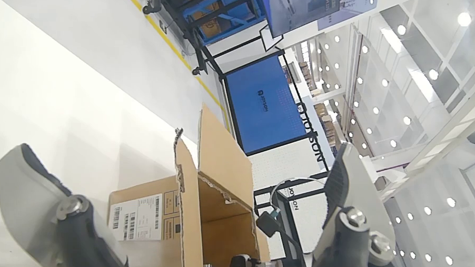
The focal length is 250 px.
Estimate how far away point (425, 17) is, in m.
4.008
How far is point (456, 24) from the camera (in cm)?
370.4
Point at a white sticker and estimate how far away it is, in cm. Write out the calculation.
Pixel: (138, 218)
Endpoints: (135, 199), (136, 239)
Apparent size = sqrt((136 - 135)^2 + (239 - 199)^2) = 40 px
Physical size: about 5.6 cm
Depth = focal length * physical size / apparent size = 250 * 5.6 / 40 = 35.0 cm
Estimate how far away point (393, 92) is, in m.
5.155
